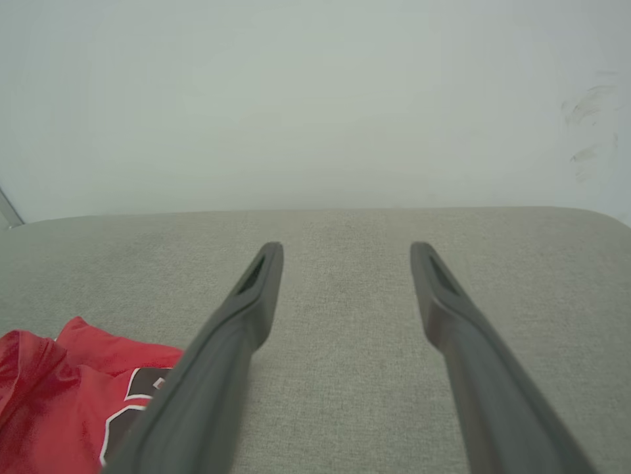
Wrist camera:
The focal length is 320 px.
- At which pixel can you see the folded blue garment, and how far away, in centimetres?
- no folded blue garment in view
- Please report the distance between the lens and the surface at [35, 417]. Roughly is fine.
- 24 cm
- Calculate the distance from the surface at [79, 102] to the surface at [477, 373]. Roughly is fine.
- 90 cm
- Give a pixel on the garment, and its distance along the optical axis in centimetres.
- [36, 402], 25 cm
